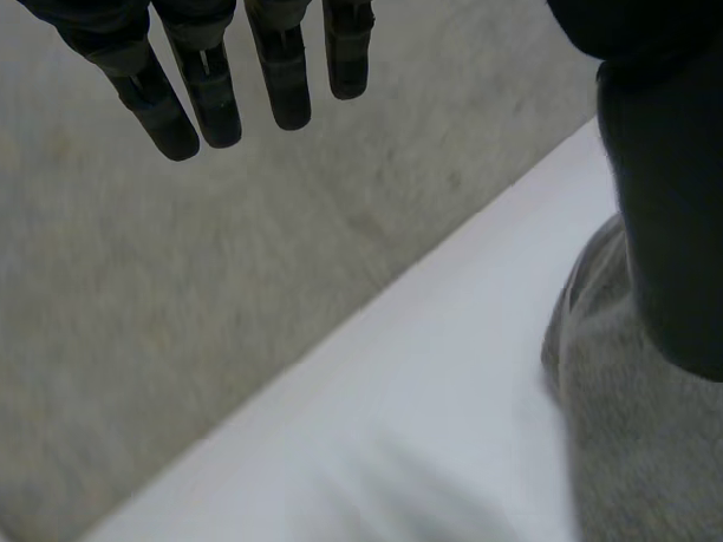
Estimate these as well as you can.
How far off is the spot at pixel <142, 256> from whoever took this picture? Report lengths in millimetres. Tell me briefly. The camera is separated from the spot at pixel <142, 256> by 597 millimetres.
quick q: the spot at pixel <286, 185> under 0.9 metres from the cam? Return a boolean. true
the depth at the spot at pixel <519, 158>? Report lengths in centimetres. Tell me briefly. The spot at pixel <519, 158> is at a depth of 83.8 centimetres.
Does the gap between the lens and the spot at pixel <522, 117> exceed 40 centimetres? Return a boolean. true
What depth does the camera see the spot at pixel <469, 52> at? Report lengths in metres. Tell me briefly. The spot at pixel <469, 52> has a depth from the camera of 0.797 metres.
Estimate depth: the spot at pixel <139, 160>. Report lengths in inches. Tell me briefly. From the viewpoint of this photo, the spot at pixel <139, 160> is 23.4 inches away.
